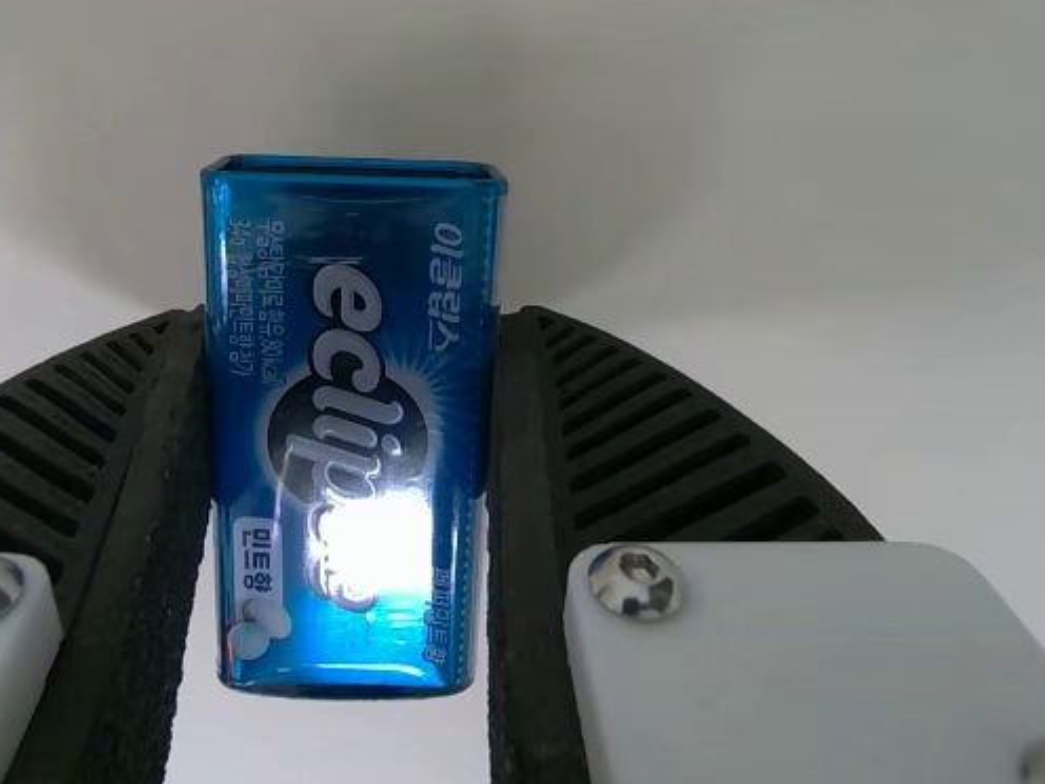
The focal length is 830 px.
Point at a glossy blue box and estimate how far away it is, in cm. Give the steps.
Location: (350, 268)
Edge pixels: (353, 161), (353, 694)
Size in the image = 694 − 161 = 533 px
True size ≈ 7.2 cm
Depth = focal length × true size ÷ size in the image = 830 × 7.2 ÷ 533 = 11.2 cm
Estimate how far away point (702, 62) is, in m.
0.140
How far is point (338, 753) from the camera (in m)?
0.173
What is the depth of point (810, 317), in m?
0.153
